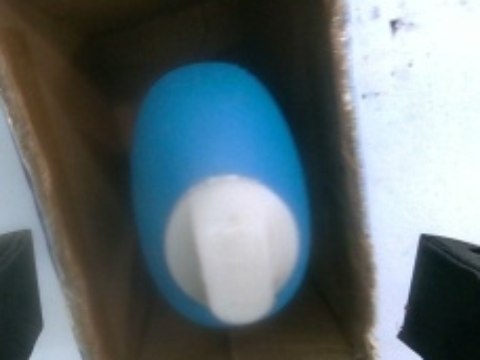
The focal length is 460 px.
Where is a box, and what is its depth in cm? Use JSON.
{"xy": [66, 87], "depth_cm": 18.8}
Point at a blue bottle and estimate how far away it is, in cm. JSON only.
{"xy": [222, 209], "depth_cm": 10.7}
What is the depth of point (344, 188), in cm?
13.8
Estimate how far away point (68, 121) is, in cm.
17.9
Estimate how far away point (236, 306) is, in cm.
10.8
